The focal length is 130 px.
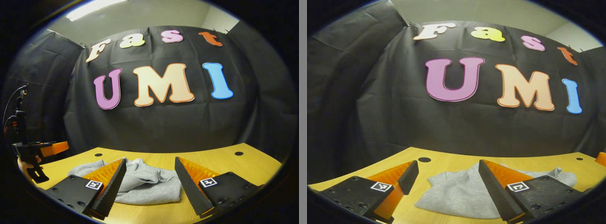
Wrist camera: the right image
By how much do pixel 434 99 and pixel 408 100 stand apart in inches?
5.22

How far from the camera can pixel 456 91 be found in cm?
55.1

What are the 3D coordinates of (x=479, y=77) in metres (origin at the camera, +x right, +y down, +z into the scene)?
(0.110, -0.184, 0.552)

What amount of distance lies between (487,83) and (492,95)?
6.8cm

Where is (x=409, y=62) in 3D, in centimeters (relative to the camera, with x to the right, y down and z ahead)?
(-24.7, -30.1, 57.2)

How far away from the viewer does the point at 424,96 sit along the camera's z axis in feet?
1.856

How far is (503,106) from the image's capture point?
1.770 feet

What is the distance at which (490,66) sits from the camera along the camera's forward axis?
1.818 feet

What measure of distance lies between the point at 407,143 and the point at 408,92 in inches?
11.51

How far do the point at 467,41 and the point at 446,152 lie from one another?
0.666 metres

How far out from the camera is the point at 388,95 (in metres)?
0.573

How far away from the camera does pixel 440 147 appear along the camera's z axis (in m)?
0.559

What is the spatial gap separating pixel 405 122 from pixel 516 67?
25.51 inches

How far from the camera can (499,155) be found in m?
0.546

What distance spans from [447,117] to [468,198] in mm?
392

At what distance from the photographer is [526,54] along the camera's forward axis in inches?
21.80

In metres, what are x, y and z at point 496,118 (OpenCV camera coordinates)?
(0.189, 0.034, 0.546)

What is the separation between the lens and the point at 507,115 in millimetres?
545
